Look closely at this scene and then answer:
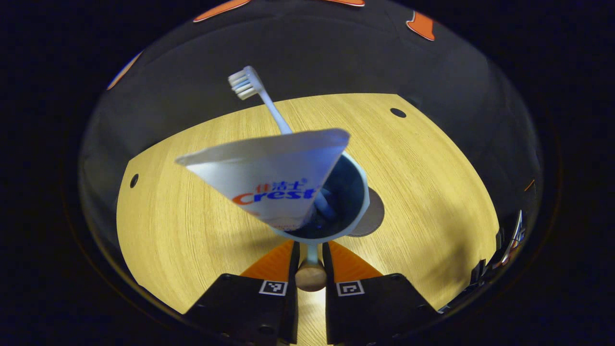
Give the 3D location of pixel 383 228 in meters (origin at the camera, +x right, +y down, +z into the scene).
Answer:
(0.124, 0.096, 0.213)

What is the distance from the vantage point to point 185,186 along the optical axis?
0.857ft

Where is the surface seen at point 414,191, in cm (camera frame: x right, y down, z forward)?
(21.1, 3.6, 24.7)

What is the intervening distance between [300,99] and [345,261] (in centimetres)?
48.1

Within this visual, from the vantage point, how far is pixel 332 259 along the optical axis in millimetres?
97

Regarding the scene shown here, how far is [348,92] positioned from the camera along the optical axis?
457 mm

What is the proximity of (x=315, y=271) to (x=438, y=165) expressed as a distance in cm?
39.4

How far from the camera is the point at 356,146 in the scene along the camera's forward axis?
1.026 feet

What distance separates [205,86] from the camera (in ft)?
0.93

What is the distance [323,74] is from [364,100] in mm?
171

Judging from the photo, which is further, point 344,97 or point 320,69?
point 344,97

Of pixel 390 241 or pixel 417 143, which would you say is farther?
pixel 417 143

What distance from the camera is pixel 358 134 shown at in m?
0.33

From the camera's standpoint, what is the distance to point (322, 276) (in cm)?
8.0

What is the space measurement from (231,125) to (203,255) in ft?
1.20

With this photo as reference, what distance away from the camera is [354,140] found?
1.060 ft

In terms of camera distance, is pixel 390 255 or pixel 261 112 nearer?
pixel 390 255

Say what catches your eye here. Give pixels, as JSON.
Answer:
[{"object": "cup", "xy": [358, 211]}]
